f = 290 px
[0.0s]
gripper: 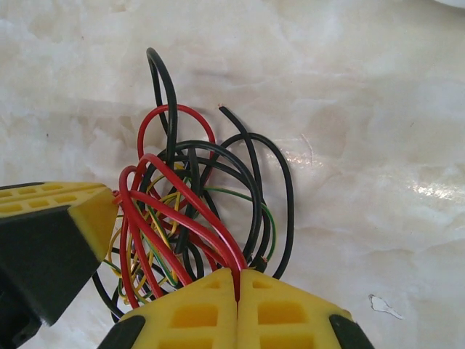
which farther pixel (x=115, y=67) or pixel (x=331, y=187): pixel (x=115, y=67)
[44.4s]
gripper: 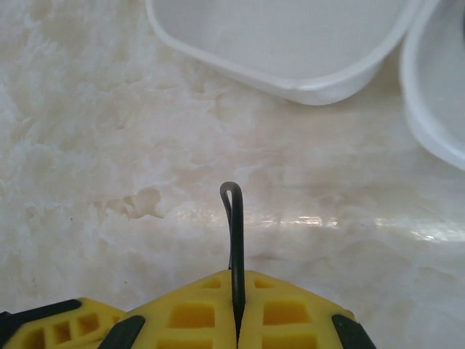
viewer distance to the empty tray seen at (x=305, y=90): 0.14 metres
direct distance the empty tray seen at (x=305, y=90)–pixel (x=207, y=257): 0.14 metres
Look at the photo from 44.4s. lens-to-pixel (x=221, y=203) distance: 0.22 metres
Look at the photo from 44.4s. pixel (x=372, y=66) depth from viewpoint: 0.13 metres
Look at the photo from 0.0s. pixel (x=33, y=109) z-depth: 0.21 metres
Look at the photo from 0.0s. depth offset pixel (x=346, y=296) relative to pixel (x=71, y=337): -0.07 metres
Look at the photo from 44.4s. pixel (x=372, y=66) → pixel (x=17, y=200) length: 0.36 metres
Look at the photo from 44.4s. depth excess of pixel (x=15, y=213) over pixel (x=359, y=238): 0.13 metres
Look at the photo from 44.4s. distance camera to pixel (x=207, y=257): 0.22 metres
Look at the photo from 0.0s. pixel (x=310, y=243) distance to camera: 0.15 metres
